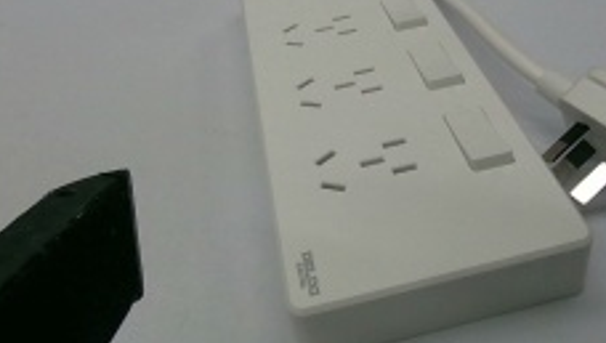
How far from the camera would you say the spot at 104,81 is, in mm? Close to 296 millimeters.
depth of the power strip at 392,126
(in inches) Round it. Close to 8 inches.
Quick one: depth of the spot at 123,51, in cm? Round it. The camera is 32 centimeters from the spot at 123,51.
